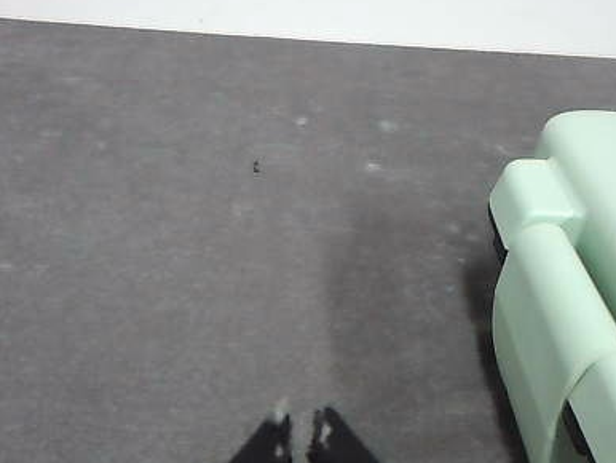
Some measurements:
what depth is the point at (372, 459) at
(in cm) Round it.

I'd say 10 centimetres.

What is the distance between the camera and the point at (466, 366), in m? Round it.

Looks like 0.31 metres.

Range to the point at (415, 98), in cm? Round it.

Estimated at 59 centimetres.

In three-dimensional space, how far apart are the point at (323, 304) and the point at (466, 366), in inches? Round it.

Estimated: 3 inches.

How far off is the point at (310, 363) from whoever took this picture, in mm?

It's about 309 millimetres away.

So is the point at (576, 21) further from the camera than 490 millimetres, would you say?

yes

